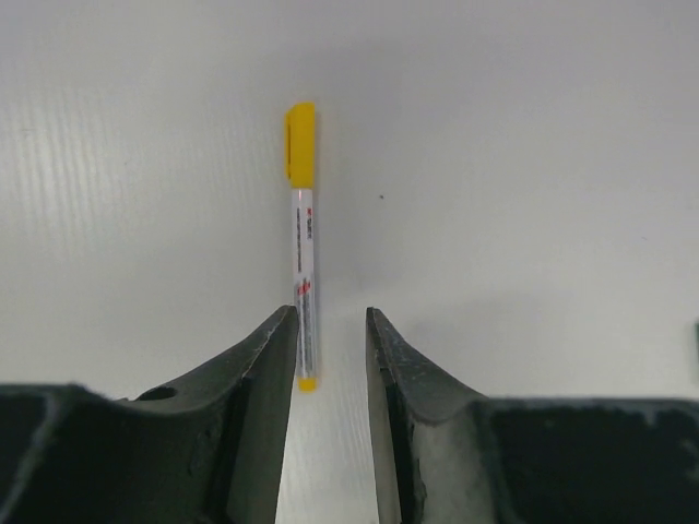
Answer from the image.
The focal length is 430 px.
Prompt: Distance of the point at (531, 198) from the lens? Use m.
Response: 0.239 m.

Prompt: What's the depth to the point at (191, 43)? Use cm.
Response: I'd say 20.1 cm.

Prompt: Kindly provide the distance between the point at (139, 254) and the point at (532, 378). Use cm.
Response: They're about 21.9 cm apart.

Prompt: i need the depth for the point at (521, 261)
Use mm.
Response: 240 mm, roughly.

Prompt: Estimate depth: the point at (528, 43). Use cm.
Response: Roughly 23.6 cm.

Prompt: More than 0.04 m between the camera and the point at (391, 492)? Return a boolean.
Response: true

